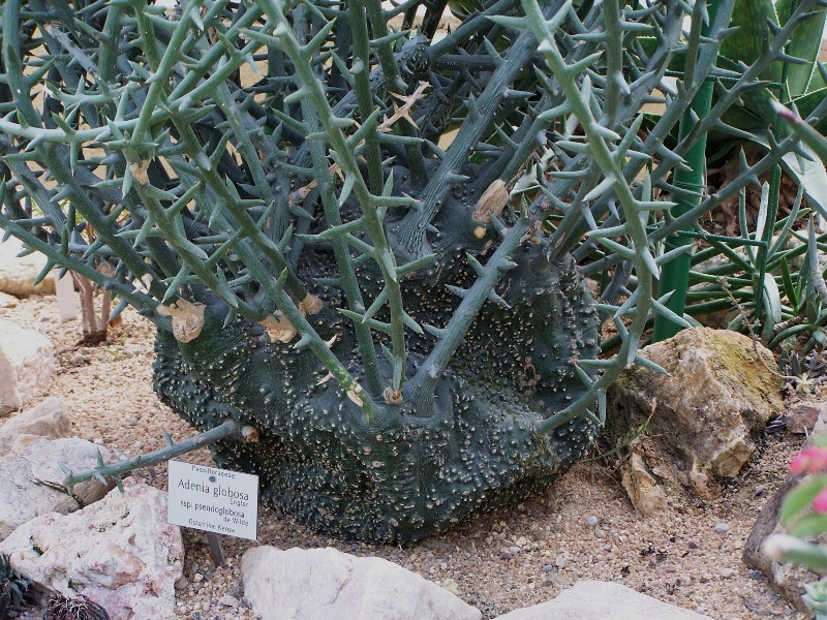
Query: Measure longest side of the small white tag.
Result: 11 cm
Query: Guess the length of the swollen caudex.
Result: 50 cm
